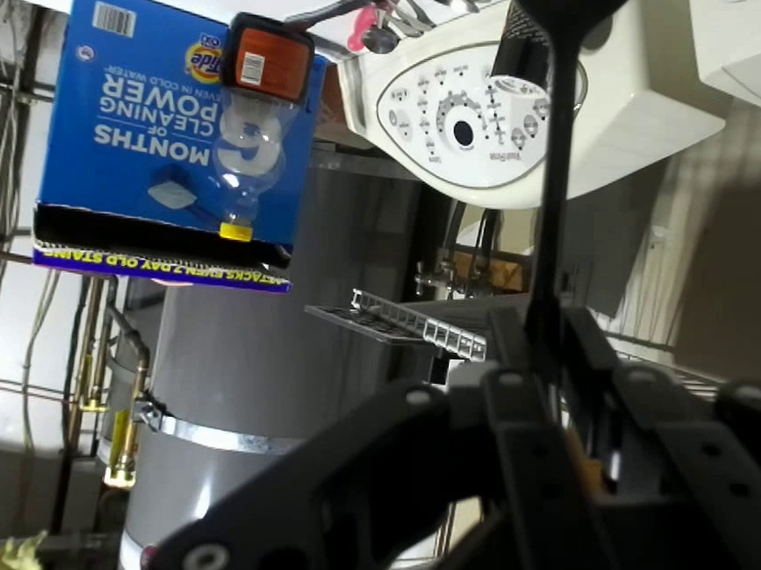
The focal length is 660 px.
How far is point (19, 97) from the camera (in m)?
1.985
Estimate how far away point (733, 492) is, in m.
0.088
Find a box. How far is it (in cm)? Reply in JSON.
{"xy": [132, 191], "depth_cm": 75.2}
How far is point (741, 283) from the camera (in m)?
0.769
